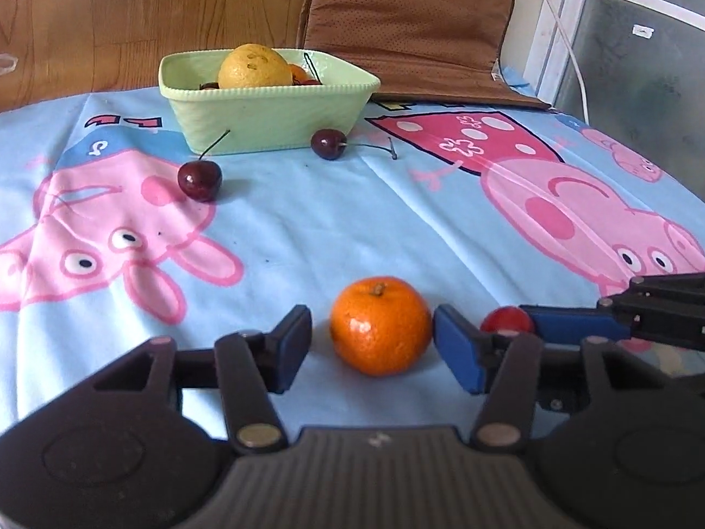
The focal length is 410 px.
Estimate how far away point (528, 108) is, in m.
0.564
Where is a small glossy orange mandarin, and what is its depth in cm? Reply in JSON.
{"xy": [380, 325], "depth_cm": 13.9}
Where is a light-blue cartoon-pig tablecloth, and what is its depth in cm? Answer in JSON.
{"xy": [314, 227], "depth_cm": 22.9}
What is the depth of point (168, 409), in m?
0.060
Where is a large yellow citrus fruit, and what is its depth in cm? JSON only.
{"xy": [256, 67], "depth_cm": 31.1}
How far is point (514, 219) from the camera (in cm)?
27.7
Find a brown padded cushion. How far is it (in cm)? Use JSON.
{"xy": [407, 20], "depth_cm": 56.2}
